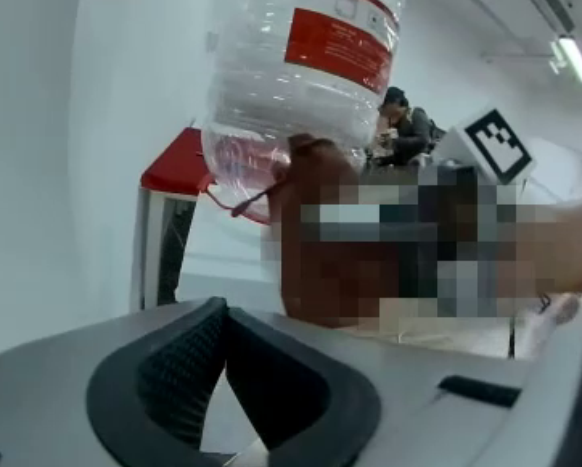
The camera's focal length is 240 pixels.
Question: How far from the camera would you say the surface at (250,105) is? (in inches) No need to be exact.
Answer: 9 in

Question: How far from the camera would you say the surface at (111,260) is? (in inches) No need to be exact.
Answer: 20 in

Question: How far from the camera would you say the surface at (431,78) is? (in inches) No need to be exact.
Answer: 108 in

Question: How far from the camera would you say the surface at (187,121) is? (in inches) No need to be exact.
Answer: 60 in

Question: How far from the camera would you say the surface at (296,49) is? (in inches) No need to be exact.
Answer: 8 in

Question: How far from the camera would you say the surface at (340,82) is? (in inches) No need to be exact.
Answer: 9 in

